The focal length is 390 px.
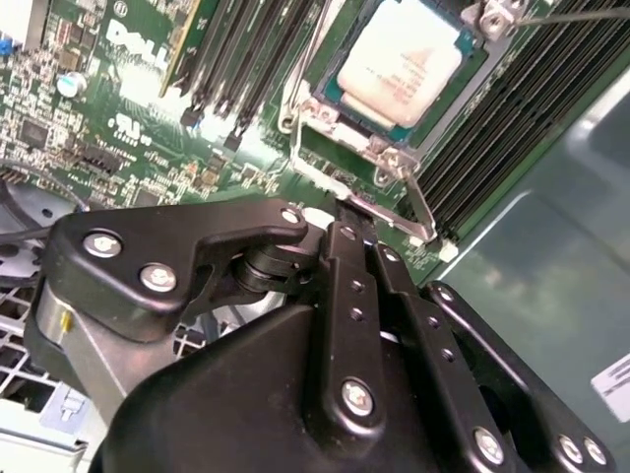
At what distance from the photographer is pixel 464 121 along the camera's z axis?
185 mm

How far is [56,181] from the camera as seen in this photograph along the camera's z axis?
19.9 centimetres

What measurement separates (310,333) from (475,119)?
150 millimetres

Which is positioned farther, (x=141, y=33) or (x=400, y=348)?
(x=141, y=33)

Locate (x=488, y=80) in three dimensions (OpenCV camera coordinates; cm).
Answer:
(8.0, -7.0, 17.6)

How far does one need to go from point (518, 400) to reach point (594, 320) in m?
0.073

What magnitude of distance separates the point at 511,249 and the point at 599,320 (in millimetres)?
57

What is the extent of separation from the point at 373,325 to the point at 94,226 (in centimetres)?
5.8

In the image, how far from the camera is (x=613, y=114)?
0.177m

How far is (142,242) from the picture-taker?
7.5cm

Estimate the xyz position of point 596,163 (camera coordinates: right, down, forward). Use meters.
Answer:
(0.125, -0.032, 0.171)

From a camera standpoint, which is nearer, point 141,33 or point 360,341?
point 360,341

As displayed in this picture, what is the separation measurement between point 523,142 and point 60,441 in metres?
0.269

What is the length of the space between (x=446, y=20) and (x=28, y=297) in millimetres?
258

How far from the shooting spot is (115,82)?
6.84 inches

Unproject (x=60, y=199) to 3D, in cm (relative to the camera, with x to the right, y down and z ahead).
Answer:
(-14.2, -2.0, 21.8)

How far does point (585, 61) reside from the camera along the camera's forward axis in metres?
0.171

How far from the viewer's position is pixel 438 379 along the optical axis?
7.6 centimetres

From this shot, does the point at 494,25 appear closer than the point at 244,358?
No

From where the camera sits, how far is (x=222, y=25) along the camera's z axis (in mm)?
159

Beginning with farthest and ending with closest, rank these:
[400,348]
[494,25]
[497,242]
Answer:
[497,242] → [494,25] → [400,348]

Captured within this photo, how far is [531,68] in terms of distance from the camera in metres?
0.173

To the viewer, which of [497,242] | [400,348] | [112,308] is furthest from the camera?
[497,242]
